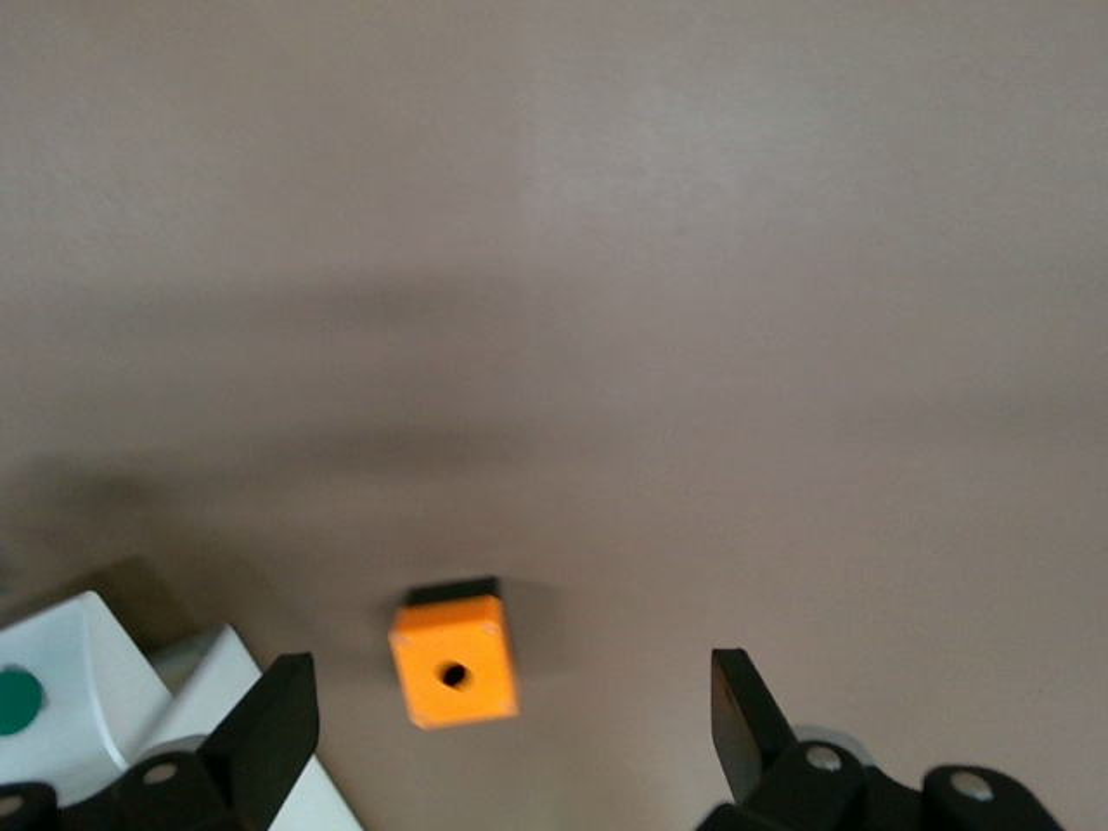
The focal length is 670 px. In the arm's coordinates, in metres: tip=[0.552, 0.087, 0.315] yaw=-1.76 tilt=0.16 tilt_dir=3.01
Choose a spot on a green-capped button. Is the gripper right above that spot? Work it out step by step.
Green-capped button: at (28, 700)
Going straight down, the gripper lands at: (533, 381)
Error right in the image ≈ -0.306 m
Error up in the image ≈ -0.167 m
Image right, in the arm's axes = (cos(yaw), sin(yaw)) = (cos(-1.76), sin(-1.76)) = (-0.188, -0.982)
Image up, in the arm's axes = (-sin(yaw), cos(yaw)) = (0.982, -0.188)
Move = error right * image right + error up * image up = -0.306 * (-0.188, -0.982) + (-0.167) * (0.982, -0.188) = (-0.106, 0.332) m
Goal = tip + move = (0.552, 0.087) + (-0.106, 0.332) = (0.446, 0.419) m
Distance to move = sqrt((-0.106)^2 + 0.332^2) = 0.349 m
Lined up (within 0.02 m)? 0.349 >= 0.02, so no
